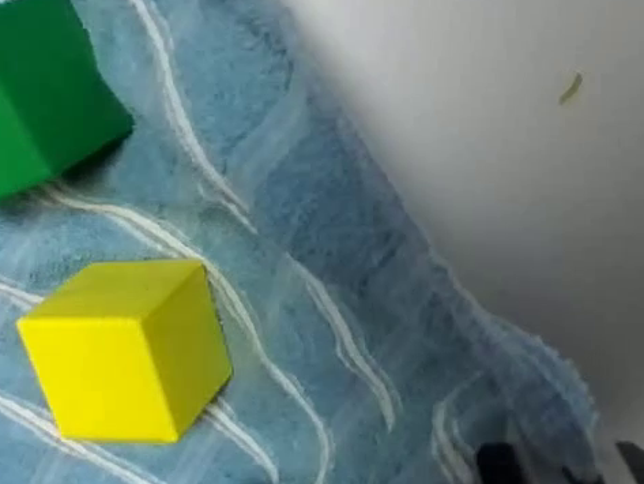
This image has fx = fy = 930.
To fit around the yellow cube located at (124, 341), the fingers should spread 6.6 centimeters.
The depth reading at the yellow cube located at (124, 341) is 31.1 centimeters.
